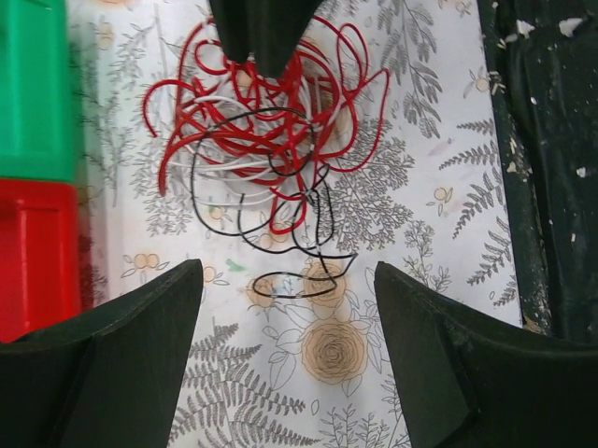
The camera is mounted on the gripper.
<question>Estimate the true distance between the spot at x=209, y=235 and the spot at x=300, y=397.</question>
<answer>11.5 cm</answer>
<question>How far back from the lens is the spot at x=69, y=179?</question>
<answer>21.3 cm</answer>
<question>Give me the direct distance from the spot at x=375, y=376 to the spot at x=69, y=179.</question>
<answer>21.6 cm</answer>
